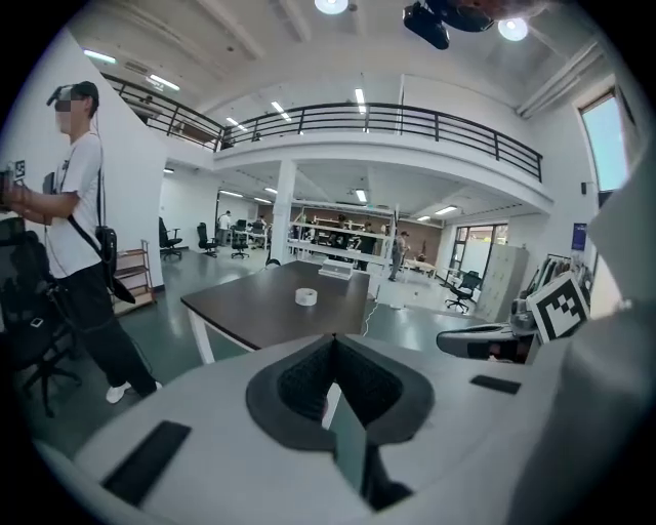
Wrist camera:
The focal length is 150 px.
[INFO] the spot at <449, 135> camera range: 1.94 m
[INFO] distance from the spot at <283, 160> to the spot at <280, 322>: 3.18 m
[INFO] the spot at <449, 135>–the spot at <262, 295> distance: 3.75 m
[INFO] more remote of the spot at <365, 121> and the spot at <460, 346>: The spot at <365, 121>
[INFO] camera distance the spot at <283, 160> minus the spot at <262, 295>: 1.94 m
